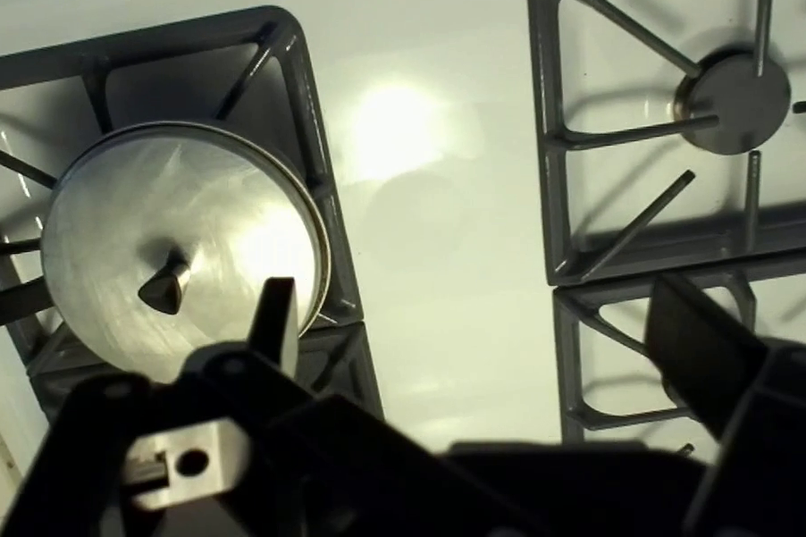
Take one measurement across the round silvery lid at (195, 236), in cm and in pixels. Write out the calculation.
Physical size ≈ 15.5 cm
Edge pixels: (50, 291), (307, 195)
Size in the image = sqrt((307 - 50)^2 + (291 - 195)^2) = 274 px
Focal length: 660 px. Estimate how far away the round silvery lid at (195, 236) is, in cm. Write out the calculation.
Depth = focal length * physical size / size in the image = 660 * 15.5 / 274 = 37.3 cm
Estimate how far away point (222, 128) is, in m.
0.35
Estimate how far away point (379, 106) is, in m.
0.43
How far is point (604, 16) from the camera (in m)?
0.39
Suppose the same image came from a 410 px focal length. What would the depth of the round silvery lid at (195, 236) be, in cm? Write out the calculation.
Depth = focal length * physical size / size in the image = 410 * 15.5 / 274 = 23.2 cm
